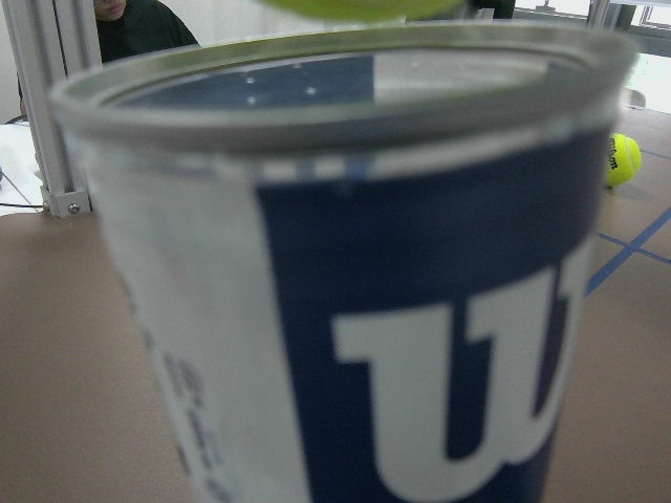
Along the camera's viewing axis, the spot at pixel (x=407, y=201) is 4 in out.
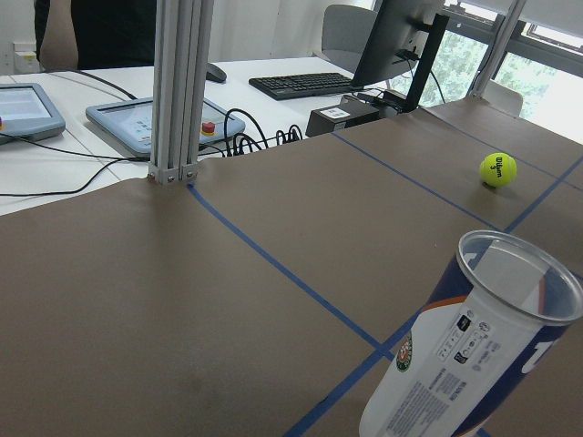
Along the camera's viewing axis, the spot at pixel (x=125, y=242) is 20 in out.
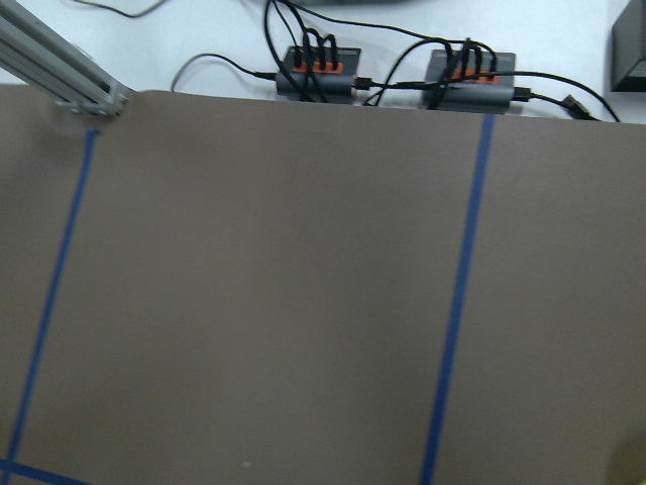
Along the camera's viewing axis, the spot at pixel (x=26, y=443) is 18 in out.
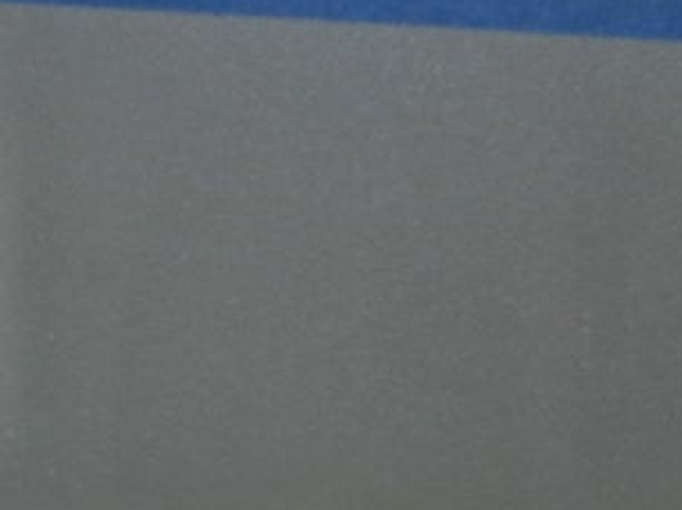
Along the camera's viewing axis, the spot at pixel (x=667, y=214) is 7 in out.
